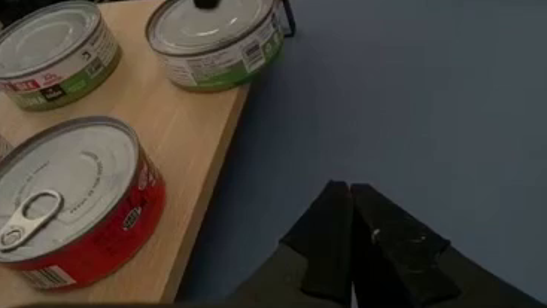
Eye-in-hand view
Need the farther of the green-sided tin near (213, 34) and the spot at pixel (152, 268) from the camera.

The green-sided tin near (213, 34).

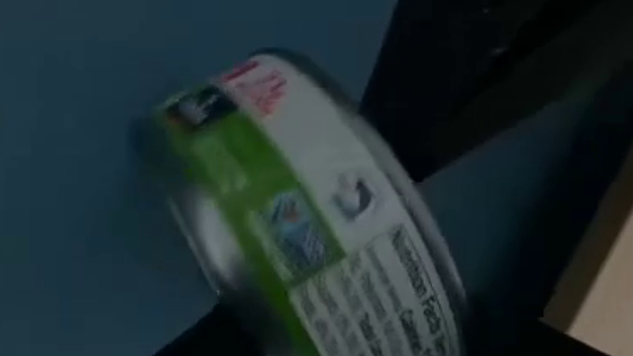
Need the farther of the spot at pixel (517, 230) and the green-labelled tin near (301, 252) from the camera.

The spot at pixel (517, 230).

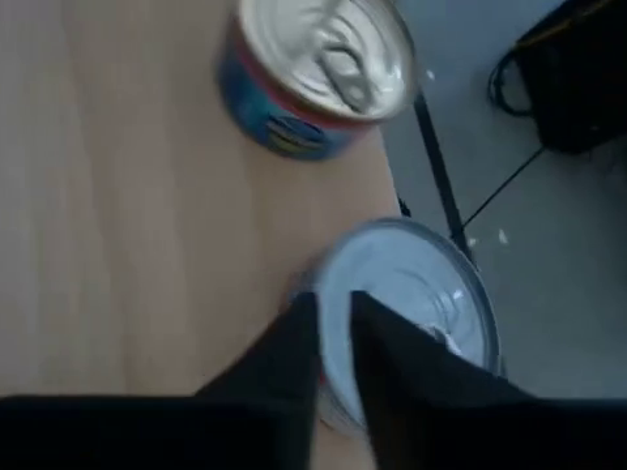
Need the farther of the spot at pixel (515, 209) and the spot at pixel (517, 358) from the camera.

The spot at pixel (515, 209).

